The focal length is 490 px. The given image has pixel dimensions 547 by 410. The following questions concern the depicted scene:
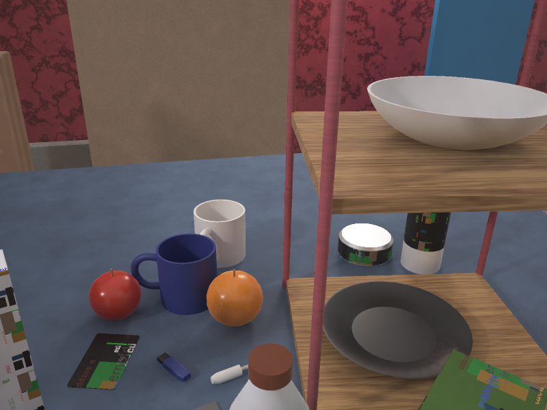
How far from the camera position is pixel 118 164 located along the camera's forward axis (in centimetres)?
179.6

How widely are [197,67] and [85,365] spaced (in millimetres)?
1342

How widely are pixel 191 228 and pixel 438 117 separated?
20.92 inches

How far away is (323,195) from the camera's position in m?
0.358

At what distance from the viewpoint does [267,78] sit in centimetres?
179.0

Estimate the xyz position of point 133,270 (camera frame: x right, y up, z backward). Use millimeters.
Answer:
(-186, -88, -646)

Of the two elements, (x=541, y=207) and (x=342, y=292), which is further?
(x=342, y=292)

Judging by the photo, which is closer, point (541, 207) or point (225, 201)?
point (541, 207)

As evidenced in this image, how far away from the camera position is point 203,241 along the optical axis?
669 millimetres

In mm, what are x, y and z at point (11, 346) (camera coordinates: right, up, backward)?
(-226, -122, -419)

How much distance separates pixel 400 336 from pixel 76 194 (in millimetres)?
694

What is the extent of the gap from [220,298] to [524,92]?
409 millimetres

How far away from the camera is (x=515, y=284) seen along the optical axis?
0.711 m

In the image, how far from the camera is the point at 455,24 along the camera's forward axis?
242.1 cm

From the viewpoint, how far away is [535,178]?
0.406 meters

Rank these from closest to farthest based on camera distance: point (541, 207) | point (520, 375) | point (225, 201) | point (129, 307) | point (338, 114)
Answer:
point (338, 114) < point (541, 207) < point (520, 375) < point (129, 307) < point (225, 201)

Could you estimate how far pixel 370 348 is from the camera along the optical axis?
0.560m
